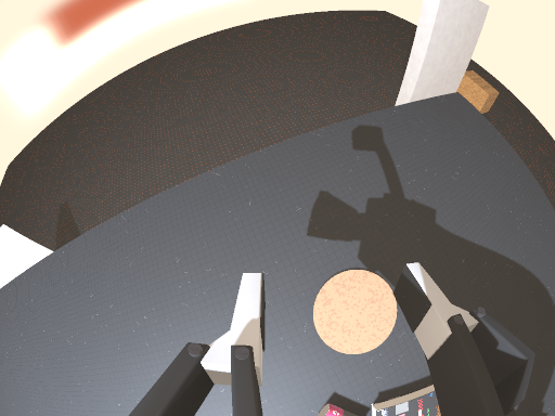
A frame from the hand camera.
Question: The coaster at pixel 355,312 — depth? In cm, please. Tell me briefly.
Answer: In camera coordinates, the coaster at pixel 355,312 has a depth of 22.2 centimetres.

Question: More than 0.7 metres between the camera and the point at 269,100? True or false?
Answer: True.

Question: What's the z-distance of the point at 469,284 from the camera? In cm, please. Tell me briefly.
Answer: The point at 469,284 lies at roughly 21.6 centimetres from the camera.

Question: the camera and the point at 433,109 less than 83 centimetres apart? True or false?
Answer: True.

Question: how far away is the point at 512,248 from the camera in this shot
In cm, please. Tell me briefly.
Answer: The camera is separated from the point at 512,248 by 22.3 centimetres.

